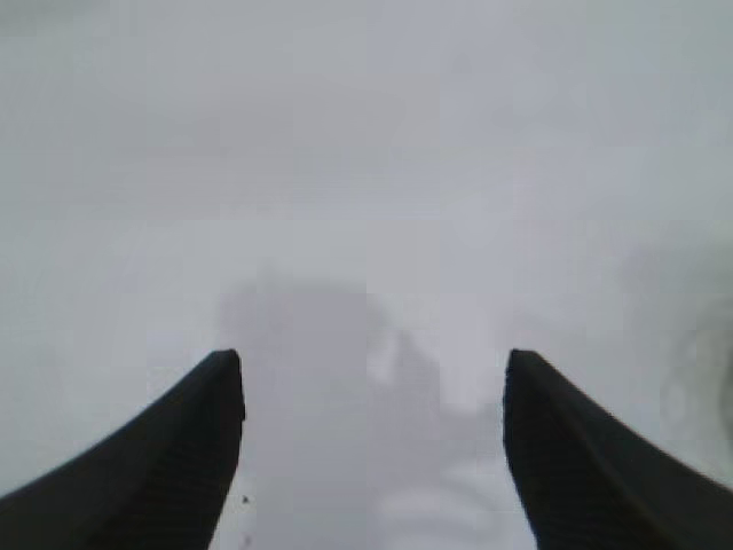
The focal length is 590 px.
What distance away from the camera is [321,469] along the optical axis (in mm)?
303

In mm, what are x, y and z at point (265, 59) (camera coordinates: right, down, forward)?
(-60, -111, 327)

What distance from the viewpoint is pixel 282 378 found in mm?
310

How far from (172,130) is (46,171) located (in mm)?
75

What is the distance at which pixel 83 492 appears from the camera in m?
0.07

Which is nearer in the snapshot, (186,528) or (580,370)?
(186,528)

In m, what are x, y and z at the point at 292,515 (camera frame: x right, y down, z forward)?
(-0.041, 0.129, 0.301)

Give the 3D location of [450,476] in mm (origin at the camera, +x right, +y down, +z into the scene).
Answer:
(39, 108, 297)

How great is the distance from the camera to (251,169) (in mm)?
323

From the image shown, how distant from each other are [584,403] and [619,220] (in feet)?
0.75

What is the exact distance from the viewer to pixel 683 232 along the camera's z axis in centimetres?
30.2

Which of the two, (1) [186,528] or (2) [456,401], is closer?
(1) [186,528]

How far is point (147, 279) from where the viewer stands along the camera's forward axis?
0.32 meters

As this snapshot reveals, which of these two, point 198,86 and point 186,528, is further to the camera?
point 198,86

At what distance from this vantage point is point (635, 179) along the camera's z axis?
0.31m

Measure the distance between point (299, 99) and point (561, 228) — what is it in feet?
0.51

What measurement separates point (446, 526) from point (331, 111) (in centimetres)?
22.2

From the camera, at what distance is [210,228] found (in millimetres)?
322

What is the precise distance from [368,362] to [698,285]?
0.17m

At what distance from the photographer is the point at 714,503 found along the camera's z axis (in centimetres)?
7.1

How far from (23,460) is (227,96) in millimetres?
223
